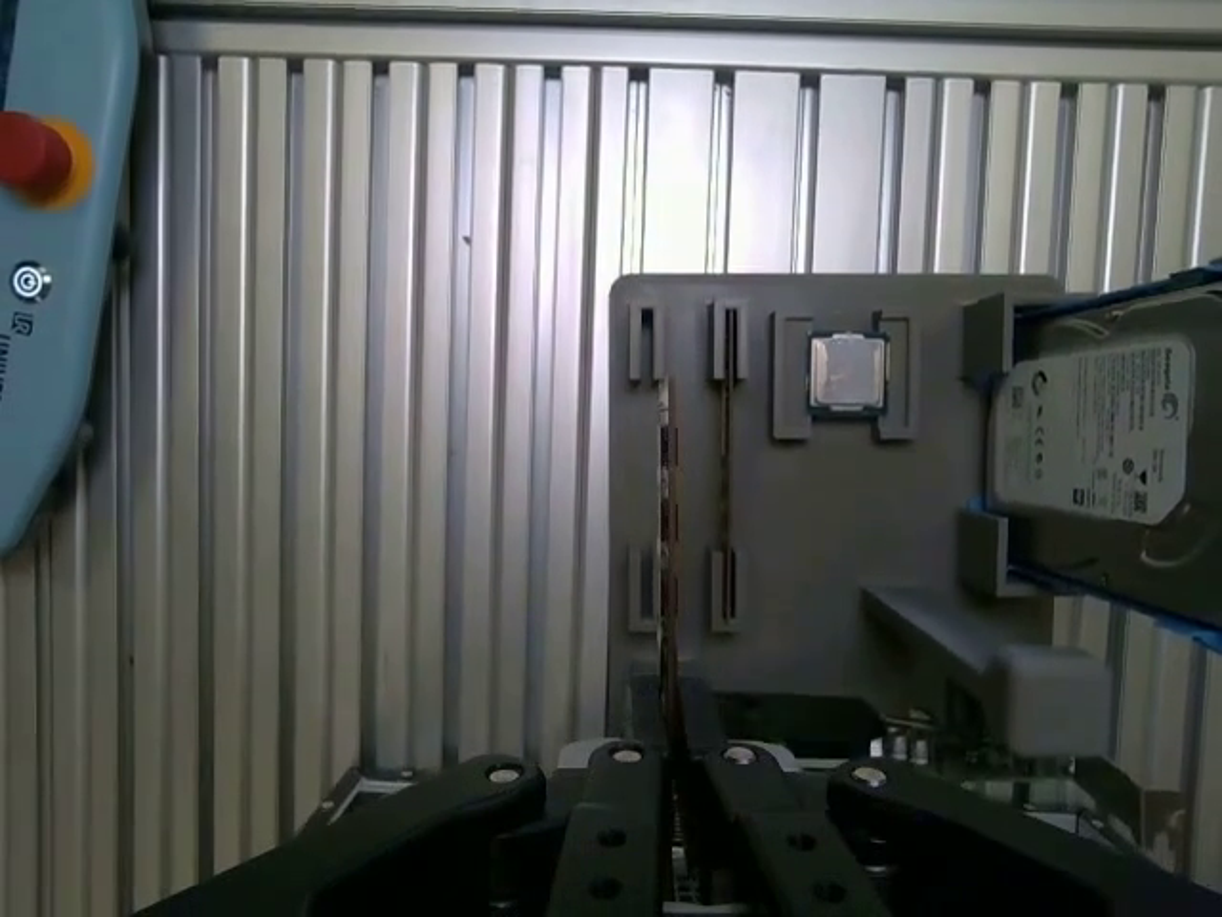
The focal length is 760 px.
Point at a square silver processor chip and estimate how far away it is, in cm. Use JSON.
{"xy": [846, 381], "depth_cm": 33.0}
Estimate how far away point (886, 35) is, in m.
0.34
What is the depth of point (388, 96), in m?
0.35
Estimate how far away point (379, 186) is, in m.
0.35
